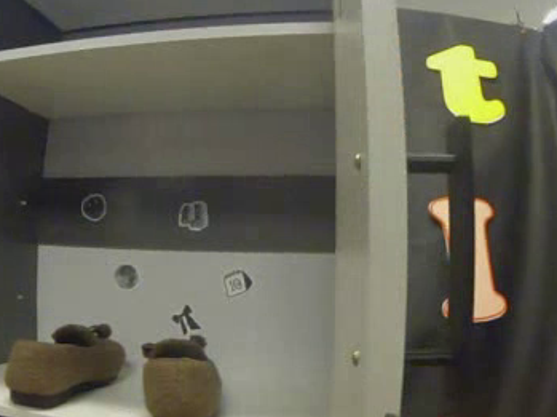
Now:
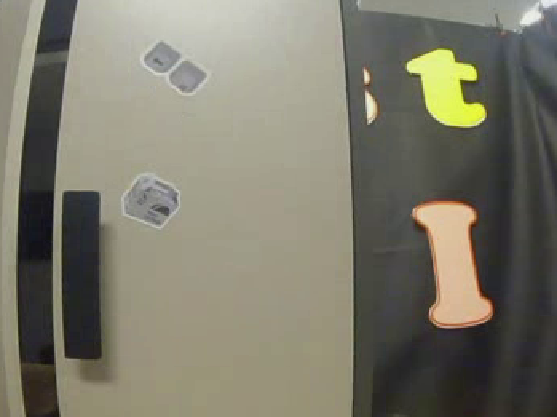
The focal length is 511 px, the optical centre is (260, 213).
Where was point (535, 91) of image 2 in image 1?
[554, 89]
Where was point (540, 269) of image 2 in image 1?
[555, 266]
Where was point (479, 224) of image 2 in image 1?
[496, 220]
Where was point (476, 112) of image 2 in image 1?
[495, 109]
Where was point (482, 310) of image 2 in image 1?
[496, 307]
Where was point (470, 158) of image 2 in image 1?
[488, 155]
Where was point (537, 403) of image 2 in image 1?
[546, 402]
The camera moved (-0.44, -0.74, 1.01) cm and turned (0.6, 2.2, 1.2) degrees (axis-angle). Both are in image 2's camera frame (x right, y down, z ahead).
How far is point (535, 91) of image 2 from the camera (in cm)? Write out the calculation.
In image 1: (554, 89)
Lens distortion: too large to triangulate
Estimated depth ≈ 123.4 cm
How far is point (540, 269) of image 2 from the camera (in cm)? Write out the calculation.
In image 1: (555, 266)
Lens distortion: too large to triangulate
Estimated depth ≈ 105.6 cm
